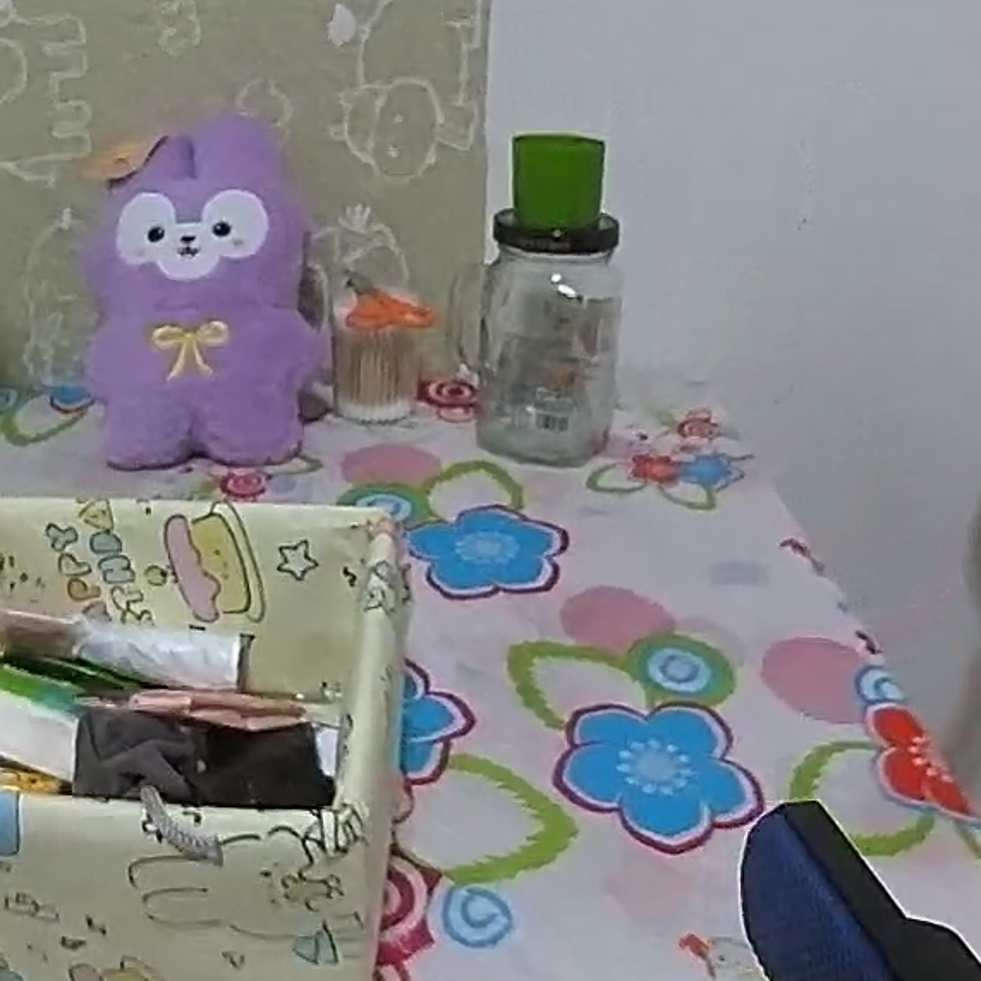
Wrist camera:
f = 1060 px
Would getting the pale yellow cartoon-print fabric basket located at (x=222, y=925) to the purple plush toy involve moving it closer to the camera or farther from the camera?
Farther
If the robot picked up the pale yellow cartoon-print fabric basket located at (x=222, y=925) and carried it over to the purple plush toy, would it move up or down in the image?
Up
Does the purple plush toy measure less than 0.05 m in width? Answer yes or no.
No
